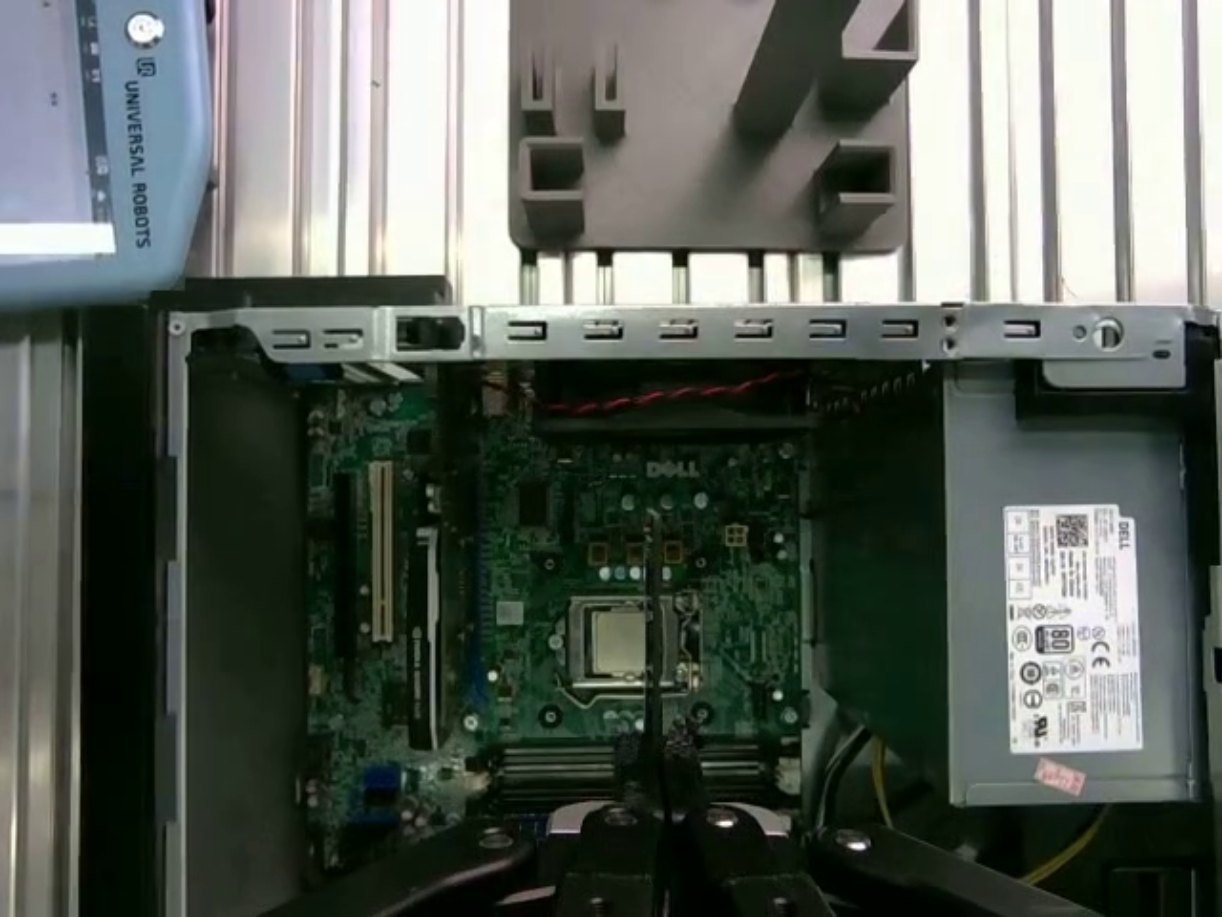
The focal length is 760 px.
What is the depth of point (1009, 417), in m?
0.238
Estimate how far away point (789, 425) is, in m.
0.234
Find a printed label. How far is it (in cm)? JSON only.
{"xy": [1072, 554], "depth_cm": 23.7}
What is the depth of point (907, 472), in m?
0.266
